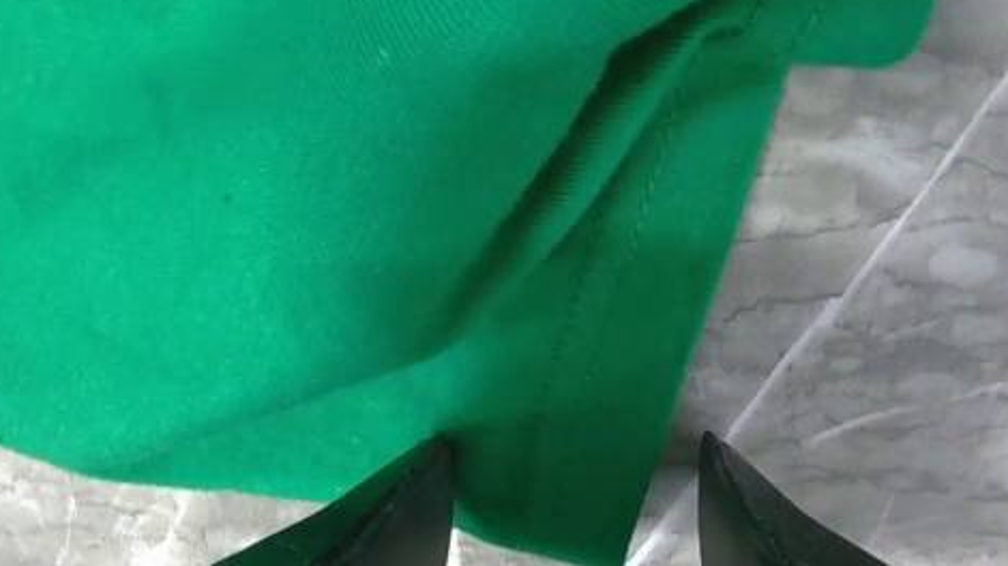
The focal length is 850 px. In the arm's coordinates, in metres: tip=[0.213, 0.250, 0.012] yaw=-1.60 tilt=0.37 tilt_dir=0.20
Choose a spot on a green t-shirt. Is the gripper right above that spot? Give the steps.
Green t-shirt: pixel (608, 470)
Going straight down, the gripper lands at: (572, 463)
Error right in the picture ≈ 0.007 m
Error up in the picture ≈ 0.000 m
Picture right, in the arm's axes = (cos(yaw), sin(yaw)) = (cos(-1.60), sin(-1.60)) = (-0.029, -1.000)
Picture up, in the arm's axes = (-sin(yaw), cos(yaw)) = (1.000, -0.029)
Move = error right × picture right + error up × picture up = 0.007 × (-0.029, -1.000) + 0.000 × (1.000, -0.029) = (0.000, -0.007) m
New position = tip + move = (0.213, 0.250) + (0.000, -0.007) = (0.213, 0.243) m
Distance to move = √(0.000² + (-0.007)²) = 0.007 m
Lined up (within 0.02 m)? 0.007 < 0.02, so yes
